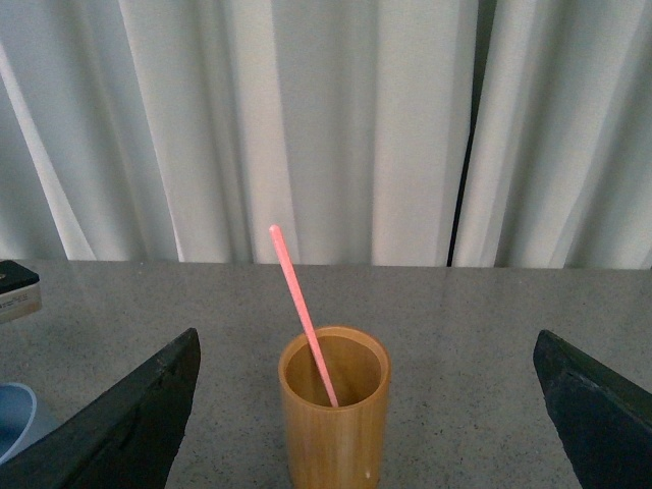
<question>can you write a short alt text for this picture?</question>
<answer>a pink stick leans in a brown cup on a grey table, with pale curtains behind and dark gripper fingers on either side.</answer>
<question>What distance separates the point at x=296, y=45 from the camera?</question>
<answer>482 millimeters.</answer>
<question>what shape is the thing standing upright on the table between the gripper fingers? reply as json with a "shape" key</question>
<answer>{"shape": "cylinder"}</answer>
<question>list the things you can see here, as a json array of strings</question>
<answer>["brown cup-like holder", "pink stick", "blue-grey rounded object at the left edge", "black and pale object at the left edge", "grey tabletop", "pale curtains", "two dark gripper fingers"]</answer>
<question>Which of these two is further from the camera: the pink chopstick at x=302, y=306, the bamboo holder at x=335, y=418?</question>
<answer>The pink chopstick.</answer>
<question>Please compare the point at x=583, y=473 and the point at x=503, y=146 and say which is nearer to the camera.</question>
<answer>The point at x=583, y=473.</answer>
